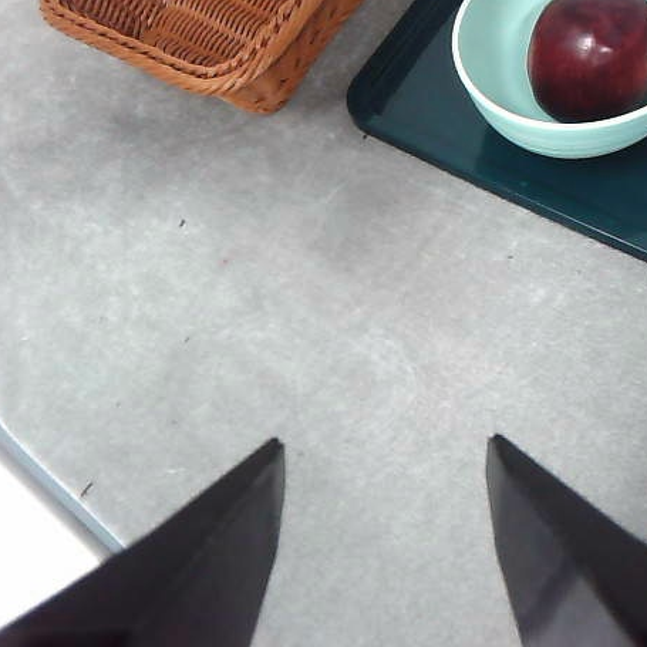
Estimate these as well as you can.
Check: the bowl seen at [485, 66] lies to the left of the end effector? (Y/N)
N
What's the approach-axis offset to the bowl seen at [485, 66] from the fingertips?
I'd say 25 cm.
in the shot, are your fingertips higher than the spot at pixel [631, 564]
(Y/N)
Y.
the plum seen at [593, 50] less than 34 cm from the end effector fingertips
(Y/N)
Y
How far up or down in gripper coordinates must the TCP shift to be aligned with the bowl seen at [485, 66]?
It's 7 cm up in the gripper's frame.
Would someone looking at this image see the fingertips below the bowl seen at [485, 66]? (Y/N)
Y.
